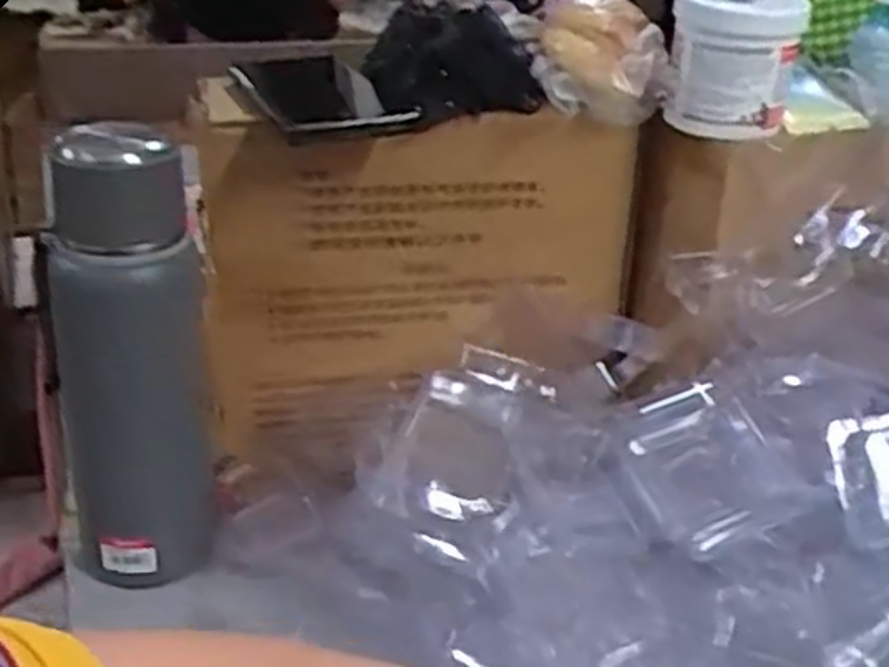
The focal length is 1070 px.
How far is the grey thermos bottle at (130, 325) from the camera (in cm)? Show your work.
Endpoints: (109, 119), (142, 588)
True span ~ 26.4 cm
Span in pixels = sqrt((142 - 109)**2 + (588 - 119)**2) = 470 px
Distance from the camera = focal length * true span / span in pixels = 1070 * 26.4 / 470 = 60.1 cm
